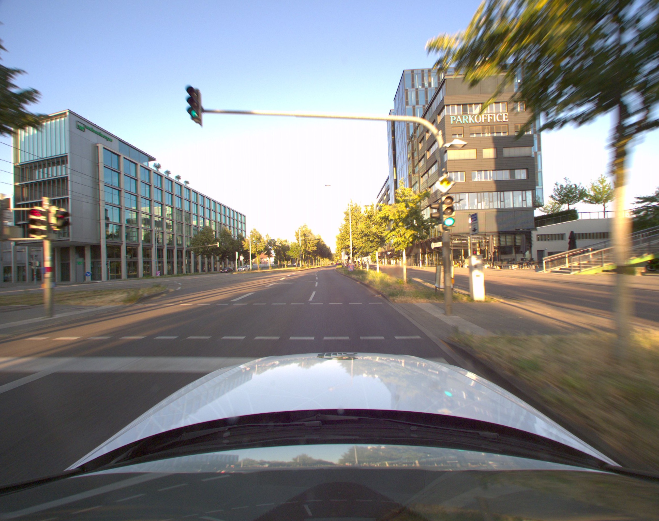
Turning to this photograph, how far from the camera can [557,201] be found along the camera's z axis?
4433 cm

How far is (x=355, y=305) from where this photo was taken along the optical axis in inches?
333

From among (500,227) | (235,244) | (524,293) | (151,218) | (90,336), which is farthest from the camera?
(235,244)

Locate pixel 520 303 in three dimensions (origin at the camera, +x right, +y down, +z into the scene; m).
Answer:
(6.46, 1.51, 8.55)

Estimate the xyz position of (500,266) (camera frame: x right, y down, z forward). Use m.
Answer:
(18.37, 0.84, 27.22)

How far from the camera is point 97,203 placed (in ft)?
148

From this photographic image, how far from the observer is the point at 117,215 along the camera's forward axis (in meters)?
48.8

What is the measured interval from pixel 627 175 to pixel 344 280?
17.4 meters

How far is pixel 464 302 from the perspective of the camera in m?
8.60

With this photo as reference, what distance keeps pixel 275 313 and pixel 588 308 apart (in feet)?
30.4

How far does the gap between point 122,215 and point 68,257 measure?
14156 millimetres

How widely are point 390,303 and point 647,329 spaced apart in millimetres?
5713

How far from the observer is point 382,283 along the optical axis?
14.0 m

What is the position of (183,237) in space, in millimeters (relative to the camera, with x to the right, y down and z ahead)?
(-41536, -5910, 68131)

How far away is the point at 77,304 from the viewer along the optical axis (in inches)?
373

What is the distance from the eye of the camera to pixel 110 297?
11.3 meters

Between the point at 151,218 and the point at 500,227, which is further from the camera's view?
the point at 151,218

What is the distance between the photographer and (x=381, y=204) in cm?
1315

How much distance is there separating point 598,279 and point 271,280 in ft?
69.8

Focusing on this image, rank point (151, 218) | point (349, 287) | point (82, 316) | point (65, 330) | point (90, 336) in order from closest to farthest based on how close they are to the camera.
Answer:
1. point (90, 336)
2. point (65, 330)
3. point (82, 316)
4. point (349, 287)
5. point (151, 218)

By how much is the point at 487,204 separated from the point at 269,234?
2086 inches

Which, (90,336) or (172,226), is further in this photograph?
(172,226)

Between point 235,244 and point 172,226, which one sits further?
point 235,244
